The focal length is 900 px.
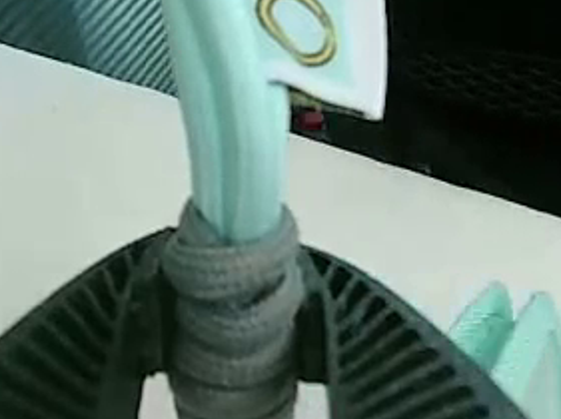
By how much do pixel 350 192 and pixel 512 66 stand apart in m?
0.218

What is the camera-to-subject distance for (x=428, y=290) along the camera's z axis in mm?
442

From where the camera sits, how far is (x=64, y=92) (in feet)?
1.706

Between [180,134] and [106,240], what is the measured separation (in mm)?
77

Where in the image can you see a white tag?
(308, 16)

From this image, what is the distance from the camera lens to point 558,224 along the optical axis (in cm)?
46.1

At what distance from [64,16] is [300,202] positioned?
2.378ft

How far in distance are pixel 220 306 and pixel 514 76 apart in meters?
0.550

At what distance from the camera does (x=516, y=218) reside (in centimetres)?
46.3

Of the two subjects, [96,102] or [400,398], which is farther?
[96,102]

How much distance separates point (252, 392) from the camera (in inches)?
4.98

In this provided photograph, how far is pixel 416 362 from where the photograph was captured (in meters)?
0.107

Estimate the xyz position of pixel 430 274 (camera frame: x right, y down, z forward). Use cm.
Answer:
(7.3, 3.1, 44.6)

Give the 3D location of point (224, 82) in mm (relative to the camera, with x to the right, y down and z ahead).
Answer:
(-7, -16, 112)

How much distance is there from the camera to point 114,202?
1.562ft

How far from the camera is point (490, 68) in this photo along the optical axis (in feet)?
2.082
